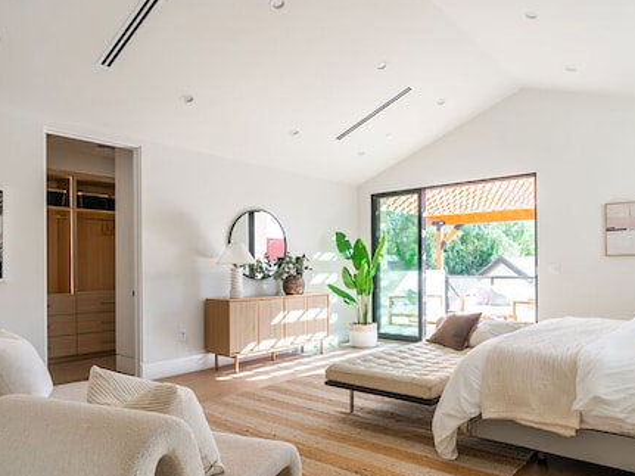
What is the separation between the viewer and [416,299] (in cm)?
676

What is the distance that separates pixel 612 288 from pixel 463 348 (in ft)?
6.98

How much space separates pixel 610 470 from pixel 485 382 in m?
0.88

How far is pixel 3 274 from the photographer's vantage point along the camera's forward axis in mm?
4320

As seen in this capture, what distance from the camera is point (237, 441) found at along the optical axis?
201cm

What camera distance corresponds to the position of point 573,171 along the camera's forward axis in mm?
5083

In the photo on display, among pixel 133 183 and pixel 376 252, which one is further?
pixel 376 252

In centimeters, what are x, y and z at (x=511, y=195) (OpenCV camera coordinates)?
(298, -65, 686)

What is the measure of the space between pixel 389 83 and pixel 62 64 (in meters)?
2.89

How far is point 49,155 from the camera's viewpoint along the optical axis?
249 inches

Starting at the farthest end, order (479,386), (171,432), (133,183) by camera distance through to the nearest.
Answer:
(133,183) > (479,386) > (171,432)

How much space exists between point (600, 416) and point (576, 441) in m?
0.31

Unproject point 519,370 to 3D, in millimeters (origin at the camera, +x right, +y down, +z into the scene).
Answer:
(1139, 747, 2483)

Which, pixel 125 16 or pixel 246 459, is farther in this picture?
pixel 125 16

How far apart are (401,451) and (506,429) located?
662mm

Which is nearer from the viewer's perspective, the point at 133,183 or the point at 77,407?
the point at 77,407

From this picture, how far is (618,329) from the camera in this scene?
3022mm

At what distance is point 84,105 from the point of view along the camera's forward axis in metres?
4.48

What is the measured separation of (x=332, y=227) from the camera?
6.99 metres

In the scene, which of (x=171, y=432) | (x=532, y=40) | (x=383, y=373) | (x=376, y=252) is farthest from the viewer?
(x=376, y=252)

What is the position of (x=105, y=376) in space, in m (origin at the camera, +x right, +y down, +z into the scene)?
(-0.73, 0.48, 1.70)

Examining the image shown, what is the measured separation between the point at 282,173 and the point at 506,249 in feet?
12.2

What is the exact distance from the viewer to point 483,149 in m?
5.92
